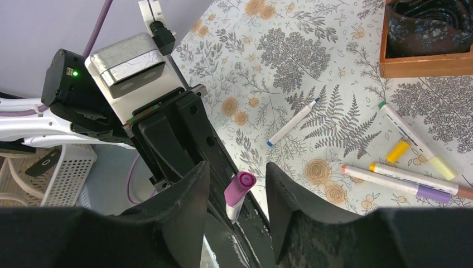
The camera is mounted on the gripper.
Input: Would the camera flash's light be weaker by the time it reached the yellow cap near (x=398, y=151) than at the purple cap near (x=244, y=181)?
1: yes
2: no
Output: 1
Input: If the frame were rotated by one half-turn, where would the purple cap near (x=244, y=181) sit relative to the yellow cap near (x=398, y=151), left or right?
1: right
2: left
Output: 1
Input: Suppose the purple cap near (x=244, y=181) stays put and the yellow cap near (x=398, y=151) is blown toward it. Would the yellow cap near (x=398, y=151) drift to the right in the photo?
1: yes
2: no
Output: 2
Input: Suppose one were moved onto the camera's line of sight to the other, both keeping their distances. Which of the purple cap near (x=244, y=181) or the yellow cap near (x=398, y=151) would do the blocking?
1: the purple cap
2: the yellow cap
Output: 1
